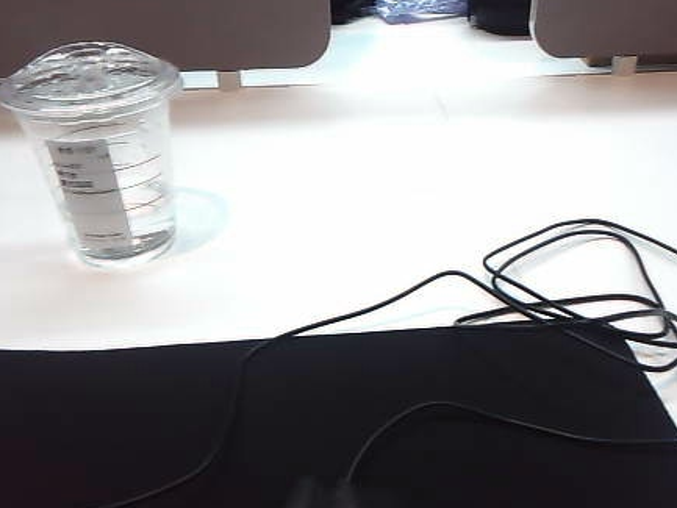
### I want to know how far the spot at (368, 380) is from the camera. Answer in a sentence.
The depth is 330 millimeters.

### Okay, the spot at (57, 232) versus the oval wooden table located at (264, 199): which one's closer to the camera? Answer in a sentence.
I don't see an oval wooden table.

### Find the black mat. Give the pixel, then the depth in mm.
(354, 474), 283 millimeters

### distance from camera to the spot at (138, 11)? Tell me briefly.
About 664 millimeters.

